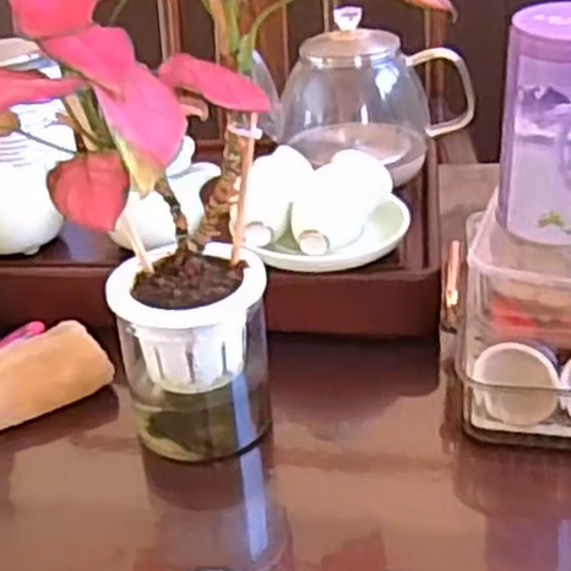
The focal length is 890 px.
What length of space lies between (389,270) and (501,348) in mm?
156

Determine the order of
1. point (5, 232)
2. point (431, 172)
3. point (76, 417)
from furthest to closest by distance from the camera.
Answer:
1. point (431, 172)
2. point (5, 232)
3. point (76, 417)

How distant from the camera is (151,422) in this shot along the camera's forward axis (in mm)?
633

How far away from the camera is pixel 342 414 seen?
781 millimetres

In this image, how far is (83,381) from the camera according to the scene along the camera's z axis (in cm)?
67.0

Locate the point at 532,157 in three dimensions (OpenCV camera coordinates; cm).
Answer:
(17.1, -9.0, 62.6)

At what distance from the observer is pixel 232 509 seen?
65.1cm

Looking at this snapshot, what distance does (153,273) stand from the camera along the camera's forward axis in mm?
606

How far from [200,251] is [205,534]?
0.210 metres

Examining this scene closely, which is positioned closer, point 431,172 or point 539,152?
point 539,152

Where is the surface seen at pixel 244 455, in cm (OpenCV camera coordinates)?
(-3.1, 12.3, 65.1)

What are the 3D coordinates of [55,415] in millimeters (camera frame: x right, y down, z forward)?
(-177, 100, 677)

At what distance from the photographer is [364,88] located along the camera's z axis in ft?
2.699

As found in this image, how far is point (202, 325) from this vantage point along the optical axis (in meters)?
0.578

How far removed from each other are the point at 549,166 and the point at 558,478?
0.691ft

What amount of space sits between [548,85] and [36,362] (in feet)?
1.369

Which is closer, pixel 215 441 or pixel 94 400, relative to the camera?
pixel 215 441

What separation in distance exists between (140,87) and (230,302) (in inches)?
6.53

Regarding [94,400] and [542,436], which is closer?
[542,436]

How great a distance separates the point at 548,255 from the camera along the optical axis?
67.4 centimetres

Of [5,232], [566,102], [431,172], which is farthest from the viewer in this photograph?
[431,172]

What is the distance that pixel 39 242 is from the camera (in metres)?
0.785

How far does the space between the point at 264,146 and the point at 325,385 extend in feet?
0.715
